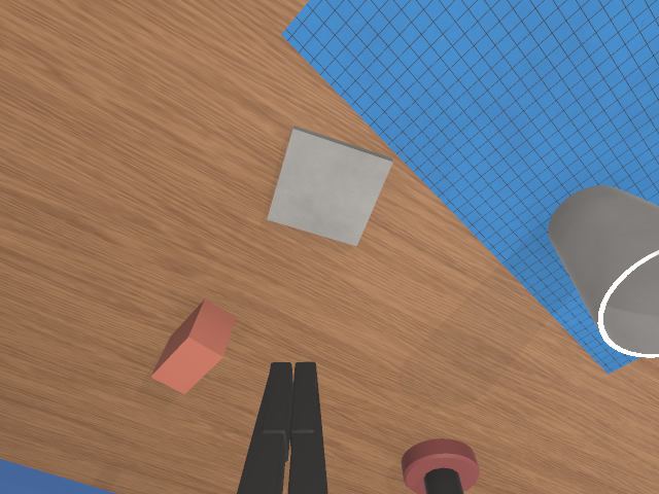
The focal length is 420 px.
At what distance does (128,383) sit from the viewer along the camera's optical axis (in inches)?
17.63

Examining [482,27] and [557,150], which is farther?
[557,150]

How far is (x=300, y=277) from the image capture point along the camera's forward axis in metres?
0.372

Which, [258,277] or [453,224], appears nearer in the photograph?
[453,224]

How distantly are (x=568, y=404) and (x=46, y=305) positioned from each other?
54.4 centimetres

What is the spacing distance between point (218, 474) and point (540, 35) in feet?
1.889

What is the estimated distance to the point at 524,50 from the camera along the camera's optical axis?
10.77 inches

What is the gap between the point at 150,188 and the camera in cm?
33.0

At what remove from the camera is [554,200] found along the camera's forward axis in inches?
12.92

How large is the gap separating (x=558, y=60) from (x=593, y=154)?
0.078 metres

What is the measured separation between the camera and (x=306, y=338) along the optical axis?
41.0 centimetres

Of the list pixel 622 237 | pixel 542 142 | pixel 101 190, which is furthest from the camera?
pixel 101 190

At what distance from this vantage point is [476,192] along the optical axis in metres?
0.326

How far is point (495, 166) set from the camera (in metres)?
0.315

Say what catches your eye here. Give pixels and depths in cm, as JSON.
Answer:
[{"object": "cup", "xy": [604, 255], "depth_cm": 25.9}, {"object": "block", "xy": [195, 347], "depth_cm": 34.9}, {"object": "tile", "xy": [327, 186], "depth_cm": 31.7}]

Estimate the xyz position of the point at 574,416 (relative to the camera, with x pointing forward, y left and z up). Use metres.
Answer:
(0.465, -0.272, -0.189)

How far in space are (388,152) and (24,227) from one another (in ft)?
1.009

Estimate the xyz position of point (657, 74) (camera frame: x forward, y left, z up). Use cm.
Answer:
(28.0, -22.0, 11.6)
